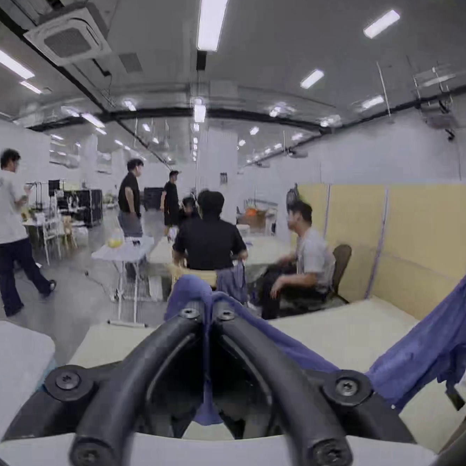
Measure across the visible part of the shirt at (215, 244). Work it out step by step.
True size: about 54.3 cm
Edge pixels: (174, 243), (245, 245)
Size in the image = sqrt((245 - 174)^2 + (245 - 243)^2) = 71 px
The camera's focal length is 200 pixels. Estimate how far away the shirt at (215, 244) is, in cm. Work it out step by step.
Depth = focal length * true size / size in the image = 200 * 54.3 / 71 = 153.0 cm
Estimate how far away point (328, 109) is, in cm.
696.9
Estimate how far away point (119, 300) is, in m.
1.899
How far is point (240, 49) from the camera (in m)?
4.404
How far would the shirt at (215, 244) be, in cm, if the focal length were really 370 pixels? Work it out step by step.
Depth = focal length * true size / size in the image = 370 * 54.3 / 71 = 283.0 cm
